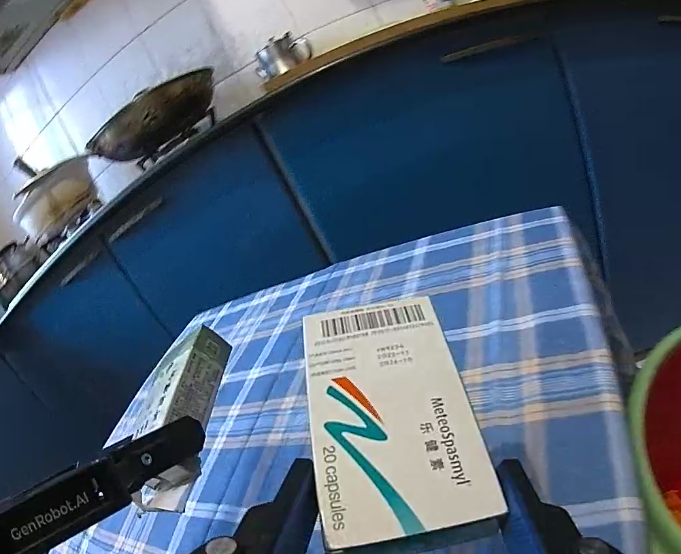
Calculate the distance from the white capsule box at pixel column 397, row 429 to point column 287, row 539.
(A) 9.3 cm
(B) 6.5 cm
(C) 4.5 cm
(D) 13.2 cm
C

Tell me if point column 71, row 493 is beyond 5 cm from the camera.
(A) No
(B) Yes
B

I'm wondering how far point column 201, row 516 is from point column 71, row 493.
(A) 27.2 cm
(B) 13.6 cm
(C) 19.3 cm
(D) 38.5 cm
C

